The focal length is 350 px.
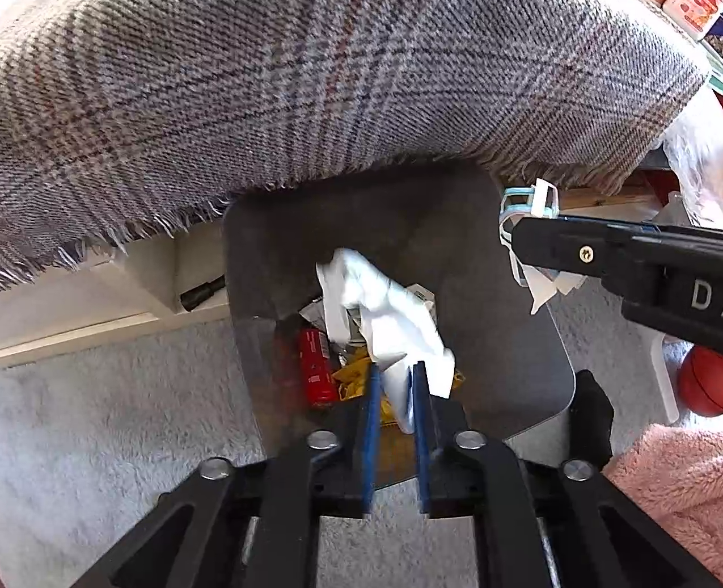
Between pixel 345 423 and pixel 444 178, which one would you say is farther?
pixel 444 178

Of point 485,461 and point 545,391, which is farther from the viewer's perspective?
point 545,391

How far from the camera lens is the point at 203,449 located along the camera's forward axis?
36.2 centimetres

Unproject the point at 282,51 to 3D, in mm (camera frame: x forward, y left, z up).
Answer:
(106, 32, 89)

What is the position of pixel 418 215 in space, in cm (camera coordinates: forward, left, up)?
(24.9, -4.1, 5.7)

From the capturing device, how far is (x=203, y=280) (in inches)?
14.72

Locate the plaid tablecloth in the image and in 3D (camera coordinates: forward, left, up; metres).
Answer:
[284, 44], at (0.102, 0.031, 0.090)

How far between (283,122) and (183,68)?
0.057m

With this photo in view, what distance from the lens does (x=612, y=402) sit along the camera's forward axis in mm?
416

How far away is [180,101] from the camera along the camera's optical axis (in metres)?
0.111

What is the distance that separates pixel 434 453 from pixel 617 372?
1.733 feet

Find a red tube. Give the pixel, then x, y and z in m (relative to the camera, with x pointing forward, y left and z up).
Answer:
[316,367], at (0.366, 0.048, -0.078)

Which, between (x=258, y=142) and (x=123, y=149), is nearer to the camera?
(x=123, y=149)

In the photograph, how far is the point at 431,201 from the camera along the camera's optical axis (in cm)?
23.7

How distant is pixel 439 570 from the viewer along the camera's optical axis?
32.8 cm

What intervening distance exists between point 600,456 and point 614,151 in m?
0.402

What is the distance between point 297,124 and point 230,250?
0.290ft

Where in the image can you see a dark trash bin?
(488, 310)

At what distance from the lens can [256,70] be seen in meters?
0.111

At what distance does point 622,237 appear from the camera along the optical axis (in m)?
0.072
